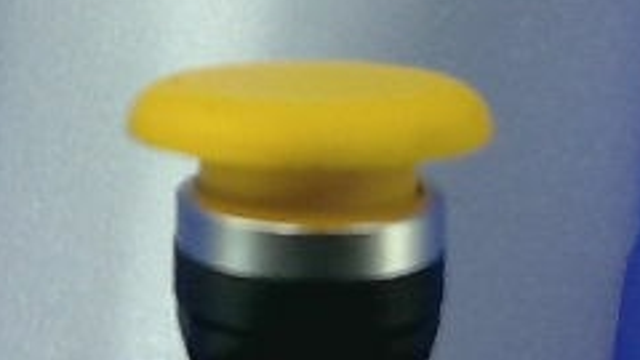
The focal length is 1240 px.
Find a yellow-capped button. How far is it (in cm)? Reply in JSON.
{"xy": [310, 142], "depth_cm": 13.2}
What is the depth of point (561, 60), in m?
0.248
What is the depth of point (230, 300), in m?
0.133
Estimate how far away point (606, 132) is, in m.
0.249
